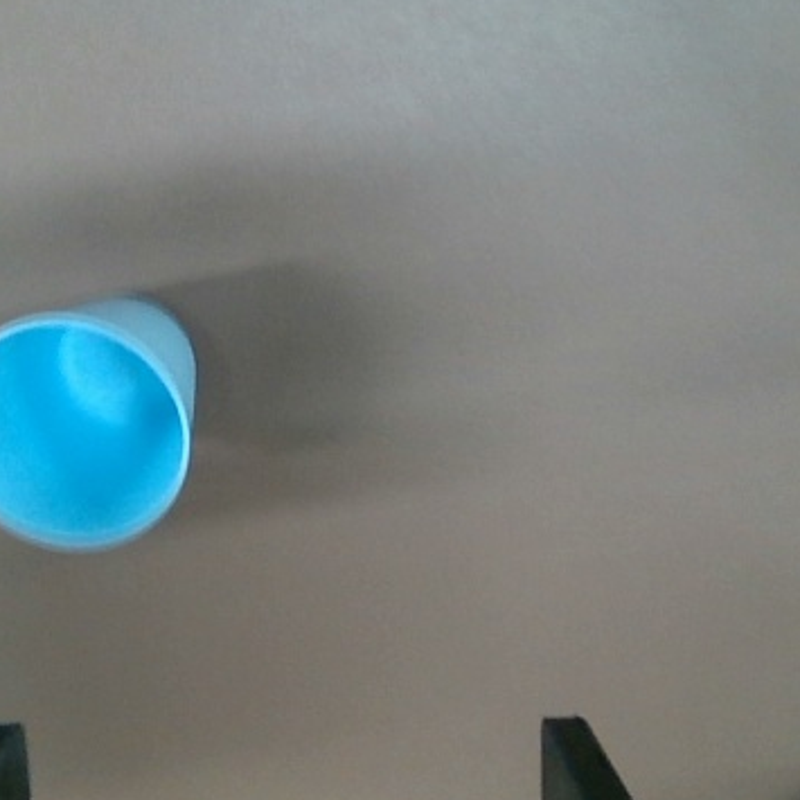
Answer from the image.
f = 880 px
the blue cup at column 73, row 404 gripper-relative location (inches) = left 3.8, up 1.6, forward 7.5
